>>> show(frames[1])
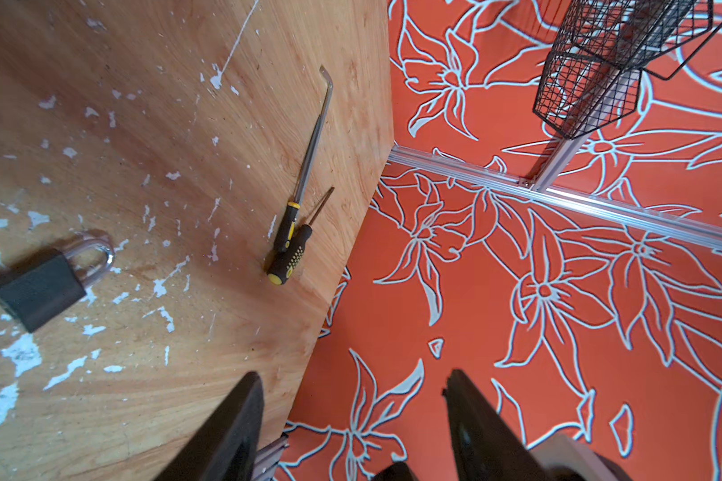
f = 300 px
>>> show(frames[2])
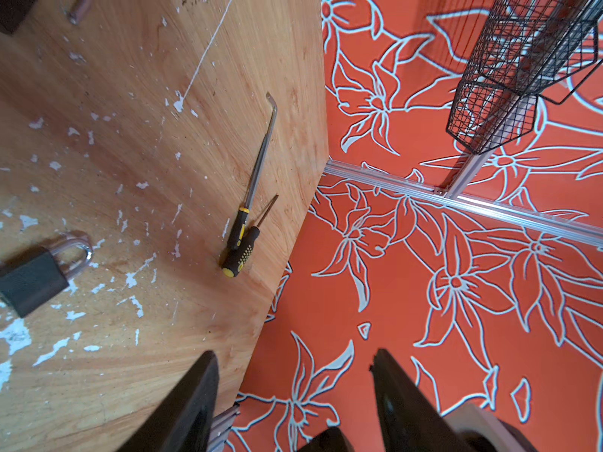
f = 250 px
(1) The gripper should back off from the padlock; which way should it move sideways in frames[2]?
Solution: right
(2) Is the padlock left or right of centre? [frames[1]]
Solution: left
